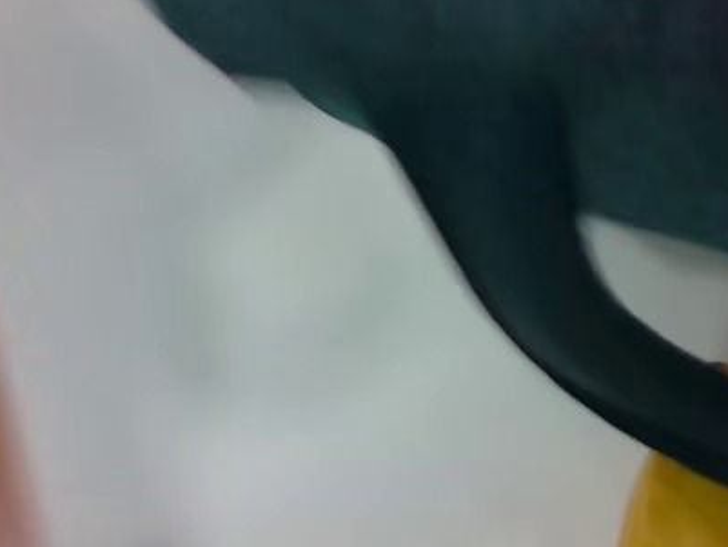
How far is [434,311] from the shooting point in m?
0.26

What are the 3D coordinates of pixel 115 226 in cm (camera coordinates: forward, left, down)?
(30.1, 6.7, -1.3)

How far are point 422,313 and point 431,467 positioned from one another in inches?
1.44

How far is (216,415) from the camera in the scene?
0.27 m

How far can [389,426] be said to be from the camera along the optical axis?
0.26 meters

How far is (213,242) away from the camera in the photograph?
0.29m

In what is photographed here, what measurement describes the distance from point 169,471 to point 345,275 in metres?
0.07

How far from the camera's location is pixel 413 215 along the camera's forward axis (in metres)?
0.27

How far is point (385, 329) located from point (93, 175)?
100mm

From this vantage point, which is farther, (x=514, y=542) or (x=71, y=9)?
(x=71, y=9)

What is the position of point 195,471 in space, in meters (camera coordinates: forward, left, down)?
(0.272, 0.042, 0.049)

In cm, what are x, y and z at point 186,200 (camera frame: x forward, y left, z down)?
(29.4, 4.7, -1.9)

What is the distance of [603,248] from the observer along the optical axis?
0.25 metres

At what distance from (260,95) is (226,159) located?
0.02 metres

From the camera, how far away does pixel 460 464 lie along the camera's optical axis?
0.809ft

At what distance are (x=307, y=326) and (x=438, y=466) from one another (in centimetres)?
4.9

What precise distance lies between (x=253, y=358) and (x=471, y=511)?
68 mm

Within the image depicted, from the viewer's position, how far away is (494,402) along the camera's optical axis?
9.80 inches

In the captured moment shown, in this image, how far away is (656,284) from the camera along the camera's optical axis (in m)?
0.24
